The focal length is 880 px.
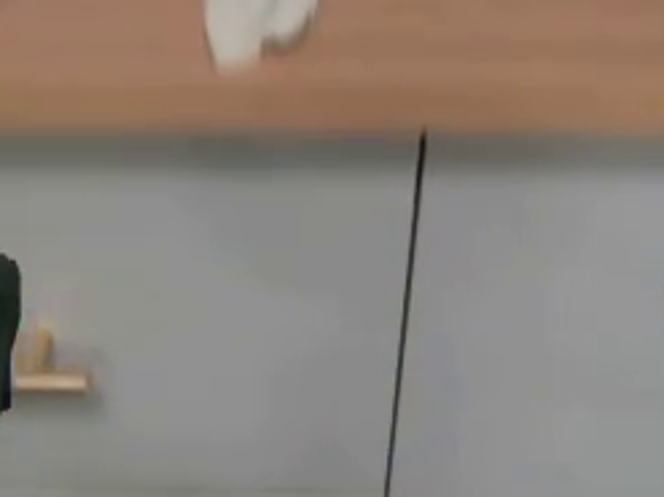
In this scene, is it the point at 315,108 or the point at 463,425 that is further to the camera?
the point at 463,425

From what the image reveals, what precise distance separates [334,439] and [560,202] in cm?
18.4

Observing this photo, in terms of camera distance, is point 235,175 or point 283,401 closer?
point 235,175

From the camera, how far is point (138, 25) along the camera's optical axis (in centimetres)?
32.3

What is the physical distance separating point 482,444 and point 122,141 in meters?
0.259

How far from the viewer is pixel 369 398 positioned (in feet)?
1.426

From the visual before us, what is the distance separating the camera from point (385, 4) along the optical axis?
34.4cm

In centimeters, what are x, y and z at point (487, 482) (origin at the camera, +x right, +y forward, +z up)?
(8.7, 49.2, -13.2)

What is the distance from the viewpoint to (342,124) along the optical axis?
304mm

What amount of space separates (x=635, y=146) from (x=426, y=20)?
0.090 m

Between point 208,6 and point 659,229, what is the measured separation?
0.640 ft

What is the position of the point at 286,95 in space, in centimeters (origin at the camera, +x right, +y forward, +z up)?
(-1.6, 29.9, 5.1)

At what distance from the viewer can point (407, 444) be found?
0.462 meters

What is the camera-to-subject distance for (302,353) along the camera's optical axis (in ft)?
1.338

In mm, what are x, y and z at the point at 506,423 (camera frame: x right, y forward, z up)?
(89, 453, -90)

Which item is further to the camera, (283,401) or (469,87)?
(283,401)

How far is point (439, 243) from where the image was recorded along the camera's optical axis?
361mm

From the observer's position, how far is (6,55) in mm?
303

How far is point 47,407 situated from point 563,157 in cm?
27.1

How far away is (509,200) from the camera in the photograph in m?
0.345

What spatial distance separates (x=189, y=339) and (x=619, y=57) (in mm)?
214
